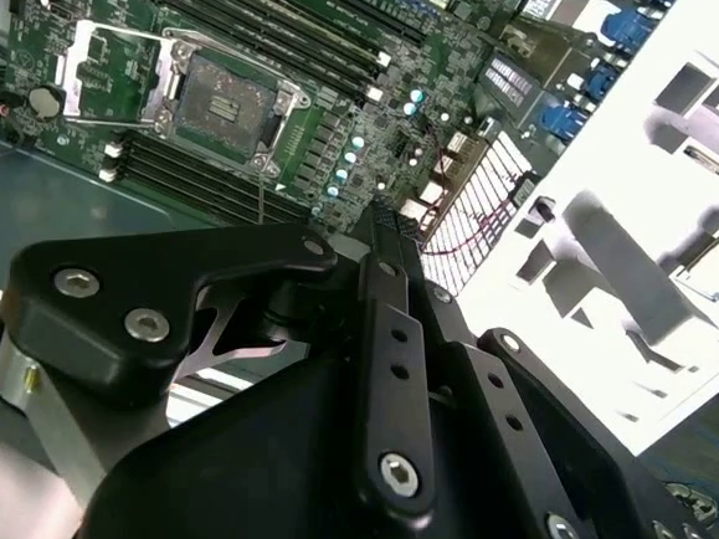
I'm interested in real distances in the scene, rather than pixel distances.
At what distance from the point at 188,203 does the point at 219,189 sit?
0.091 ft

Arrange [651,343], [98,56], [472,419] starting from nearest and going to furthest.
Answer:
[472,419] < [651,343] < [98,56]

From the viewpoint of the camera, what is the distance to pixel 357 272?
122 mm

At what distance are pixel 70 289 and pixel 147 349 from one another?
0.02 metres

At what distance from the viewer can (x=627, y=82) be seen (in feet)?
0.59

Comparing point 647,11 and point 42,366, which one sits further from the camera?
point 647,11

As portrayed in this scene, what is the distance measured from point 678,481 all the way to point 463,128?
2132 mm

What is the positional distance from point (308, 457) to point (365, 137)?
300 mm

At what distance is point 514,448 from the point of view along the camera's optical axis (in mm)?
77

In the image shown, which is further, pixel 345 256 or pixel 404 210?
pixel 404 210

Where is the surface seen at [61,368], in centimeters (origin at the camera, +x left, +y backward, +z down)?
(4.3, -7.0, 1.4)

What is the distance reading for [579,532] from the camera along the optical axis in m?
0.07

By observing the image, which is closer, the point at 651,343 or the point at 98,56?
the point at 651,343

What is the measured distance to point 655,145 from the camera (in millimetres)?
358

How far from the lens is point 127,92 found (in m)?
0.33

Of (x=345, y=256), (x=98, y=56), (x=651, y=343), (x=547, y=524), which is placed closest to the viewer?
(x=547, y=524)

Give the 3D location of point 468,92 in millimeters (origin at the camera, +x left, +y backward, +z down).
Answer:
(-72, -327, -117)

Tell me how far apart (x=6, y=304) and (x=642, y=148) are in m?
0.40

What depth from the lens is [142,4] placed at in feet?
0.99

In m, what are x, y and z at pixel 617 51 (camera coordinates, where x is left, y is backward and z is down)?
(-0.108, -0.206, -0.091)

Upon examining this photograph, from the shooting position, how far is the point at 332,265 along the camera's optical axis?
0.371 ft

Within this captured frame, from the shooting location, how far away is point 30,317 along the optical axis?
2.67 inches

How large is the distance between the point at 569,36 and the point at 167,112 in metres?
0.25
